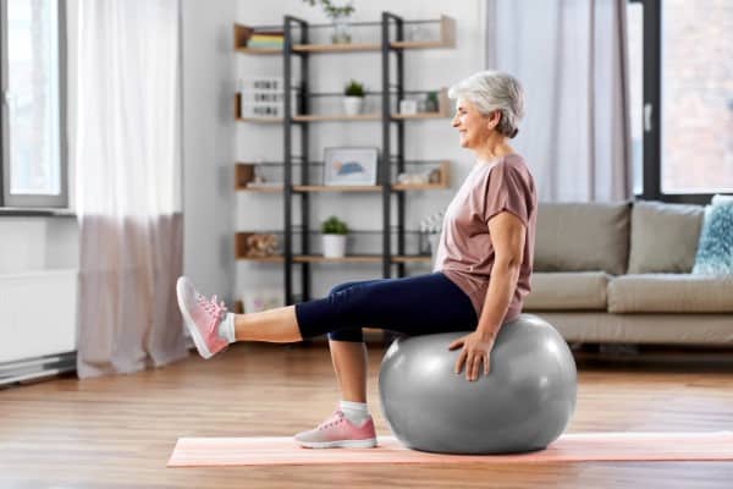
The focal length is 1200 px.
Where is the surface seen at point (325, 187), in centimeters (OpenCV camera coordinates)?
(-23, -32, 666)

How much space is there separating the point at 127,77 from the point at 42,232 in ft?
2.87

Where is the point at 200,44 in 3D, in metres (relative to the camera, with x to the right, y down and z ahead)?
(-0.92, -1.11, 6.65)

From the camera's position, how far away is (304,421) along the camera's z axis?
401 cm

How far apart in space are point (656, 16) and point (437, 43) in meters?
1.22

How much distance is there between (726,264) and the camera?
18.2 feet

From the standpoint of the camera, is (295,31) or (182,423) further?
(295,31)

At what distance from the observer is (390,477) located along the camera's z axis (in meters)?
3.01

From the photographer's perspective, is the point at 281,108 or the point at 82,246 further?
the point at 281,108

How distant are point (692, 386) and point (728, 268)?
844mm

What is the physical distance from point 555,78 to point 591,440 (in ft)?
11.2

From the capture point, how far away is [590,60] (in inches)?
255

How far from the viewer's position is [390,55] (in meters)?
6.87

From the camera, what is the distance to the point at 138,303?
18.8 ft

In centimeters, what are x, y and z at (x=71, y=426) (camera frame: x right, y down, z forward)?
(-97, 60, 394)

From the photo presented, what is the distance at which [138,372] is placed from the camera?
5535 millimetres

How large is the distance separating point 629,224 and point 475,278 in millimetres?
3077

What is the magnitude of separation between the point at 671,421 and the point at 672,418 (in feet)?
0.20

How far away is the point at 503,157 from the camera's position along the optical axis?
3.23 meters

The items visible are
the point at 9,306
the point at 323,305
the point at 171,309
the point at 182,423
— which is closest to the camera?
the point at 323,305

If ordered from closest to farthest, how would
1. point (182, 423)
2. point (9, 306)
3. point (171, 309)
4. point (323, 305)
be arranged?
point (323, 305)
point (182, 423)
point (9, 306)
point (171, 309)

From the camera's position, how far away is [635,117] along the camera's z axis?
669cm

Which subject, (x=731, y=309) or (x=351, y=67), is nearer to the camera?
(x=731, y=309)
